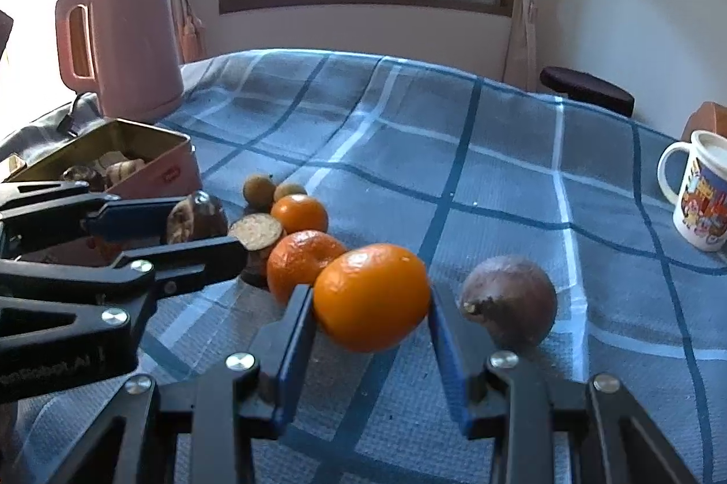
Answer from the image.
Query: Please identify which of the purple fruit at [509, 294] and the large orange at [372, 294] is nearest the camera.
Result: The large orange
